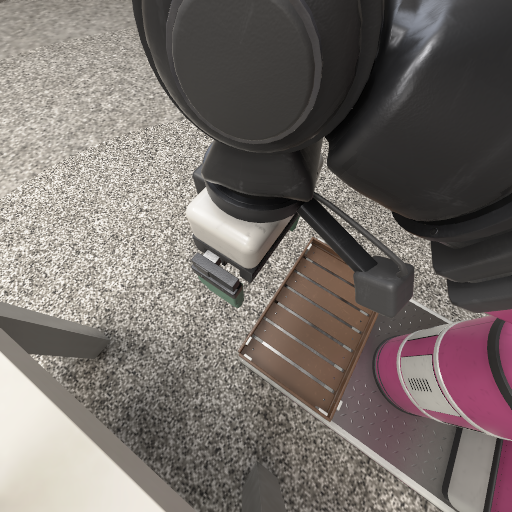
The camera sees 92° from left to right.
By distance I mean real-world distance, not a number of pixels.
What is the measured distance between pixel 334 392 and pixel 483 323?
0.467m

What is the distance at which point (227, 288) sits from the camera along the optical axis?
18.2cm

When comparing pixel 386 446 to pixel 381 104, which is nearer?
pixel 381 104

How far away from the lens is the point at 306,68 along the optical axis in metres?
0.063

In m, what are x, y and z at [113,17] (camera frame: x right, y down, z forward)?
(-1.286, -2.152, 2.210)

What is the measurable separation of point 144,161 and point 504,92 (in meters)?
1.696

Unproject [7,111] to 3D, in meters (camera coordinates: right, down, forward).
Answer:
(-1.665, -0.968, 1.641)

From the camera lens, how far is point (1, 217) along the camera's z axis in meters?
1.294

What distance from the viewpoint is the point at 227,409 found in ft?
3.152

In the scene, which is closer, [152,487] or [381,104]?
[381,104]

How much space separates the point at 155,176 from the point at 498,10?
158.5 centimetres

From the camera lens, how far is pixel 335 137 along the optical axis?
0.306 ft

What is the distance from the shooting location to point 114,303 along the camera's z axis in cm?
112.2

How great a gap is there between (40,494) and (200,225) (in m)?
0.386

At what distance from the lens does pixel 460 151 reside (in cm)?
7.5

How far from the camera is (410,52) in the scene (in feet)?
0.214

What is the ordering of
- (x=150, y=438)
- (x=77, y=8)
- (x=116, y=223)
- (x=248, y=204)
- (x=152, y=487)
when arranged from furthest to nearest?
(x=77, y=8)
(x=116, y=223)
(x=150, y=438)
(x=152, y=487)
(x=248, y=204)

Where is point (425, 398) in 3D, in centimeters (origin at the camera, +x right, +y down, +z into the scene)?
(39.2, 32.9, 56.6)

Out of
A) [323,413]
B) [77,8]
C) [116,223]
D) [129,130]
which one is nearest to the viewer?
[323,413]

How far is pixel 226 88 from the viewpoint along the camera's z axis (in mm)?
72

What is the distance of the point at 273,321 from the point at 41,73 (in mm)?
2499

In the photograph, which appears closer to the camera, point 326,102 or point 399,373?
point 326,102

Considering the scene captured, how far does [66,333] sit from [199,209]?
0.921 m
